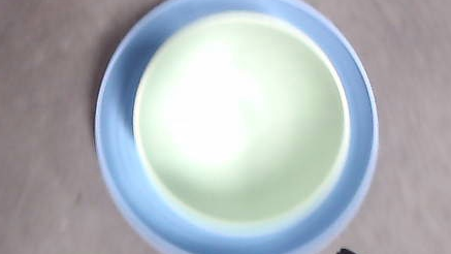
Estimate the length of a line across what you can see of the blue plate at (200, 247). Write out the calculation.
Physical size ≈ 20.2 cm
Edges: (95, 129), (377, 129)
Size in the image = 377 − 95 = 282 px
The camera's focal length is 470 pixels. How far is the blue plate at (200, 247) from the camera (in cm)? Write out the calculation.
Distance from the camera = focal length × physical size / size in the image = 470 × 20.2 / 282 = 33.7 cm
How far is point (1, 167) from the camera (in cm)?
32.9
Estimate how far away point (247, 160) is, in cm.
34.7
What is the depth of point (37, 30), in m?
0.34
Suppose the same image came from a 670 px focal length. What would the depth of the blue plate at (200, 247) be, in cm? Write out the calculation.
Distance from the camera = focal length × physical size / size in the image = 670 × 20.2 / 282 = 48.0 cm
